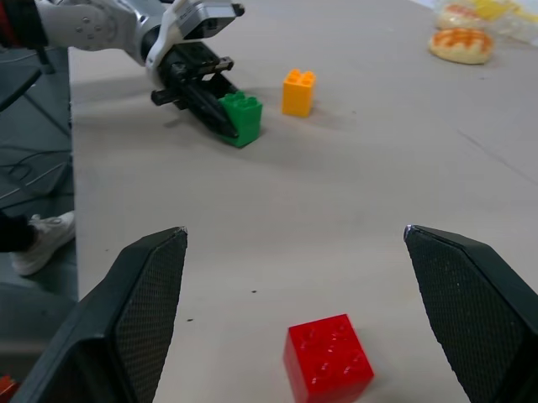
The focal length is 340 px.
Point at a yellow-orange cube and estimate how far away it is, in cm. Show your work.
Position in the image: (298, 94)
Opposite edges: (294, 115), (300, 73)
Apparent size = √((300 − 294)² + (115 − 73)²) = 42 px
True size ≈ 4.5 cm
Distance = focal length × true size / apparent size = 340 × 4.5 / 42 = 36.4 cm
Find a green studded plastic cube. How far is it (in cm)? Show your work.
Position in the image: (244, 109)
Opposite edges: (240, 91), (241, 146)
Apparent size = √((241 − 240)² + (146 − 91)²) = 55 px
True size ≈ 5.1 cm
Distance = focal length × true size / apparent size = 340 × 5.1 / 55 = 31.5 cm
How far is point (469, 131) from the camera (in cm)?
36.8
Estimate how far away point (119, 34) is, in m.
0.33
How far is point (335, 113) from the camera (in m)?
0.38
